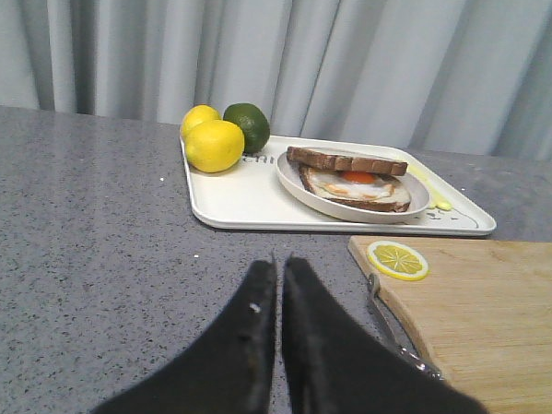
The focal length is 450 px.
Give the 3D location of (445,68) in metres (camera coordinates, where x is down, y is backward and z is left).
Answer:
(-0.246, -0.797, -0.302)

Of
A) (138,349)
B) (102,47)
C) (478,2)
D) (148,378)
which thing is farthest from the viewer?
(478,2)

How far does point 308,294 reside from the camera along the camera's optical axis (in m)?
0.098

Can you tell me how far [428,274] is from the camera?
43.4 centimetres

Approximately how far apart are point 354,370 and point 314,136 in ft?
2.451

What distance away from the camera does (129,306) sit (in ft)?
1.111

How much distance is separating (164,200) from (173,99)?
271 mm

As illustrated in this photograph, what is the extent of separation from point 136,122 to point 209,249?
350 millimetres

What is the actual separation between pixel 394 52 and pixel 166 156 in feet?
1.491

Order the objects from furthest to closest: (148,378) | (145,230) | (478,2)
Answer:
(478,2) > (145,230) > (148,378)

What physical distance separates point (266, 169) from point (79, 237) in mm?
278

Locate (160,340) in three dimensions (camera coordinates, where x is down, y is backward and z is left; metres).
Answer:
(0.091, -0.316, 0.079)

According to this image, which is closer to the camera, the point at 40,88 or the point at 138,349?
the point at 138,349

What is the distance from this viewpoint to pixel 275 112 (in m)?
0.763

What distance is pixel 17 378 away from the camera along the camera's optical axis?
0.895ft

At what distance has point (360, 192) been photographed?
545mm

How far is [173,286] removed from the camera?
367mm

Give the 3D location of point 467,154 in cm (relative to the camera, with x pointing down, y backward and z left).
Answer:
(-10.0, -85.4, -36.2)

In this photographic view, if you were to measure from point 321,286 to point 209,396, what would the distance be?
4.5cm

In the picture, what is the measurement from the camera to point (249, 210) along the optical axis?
503 mm

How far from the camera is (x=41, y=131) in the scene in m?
0.592

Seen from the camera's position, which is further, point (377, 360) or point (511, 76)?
point (511, 76)
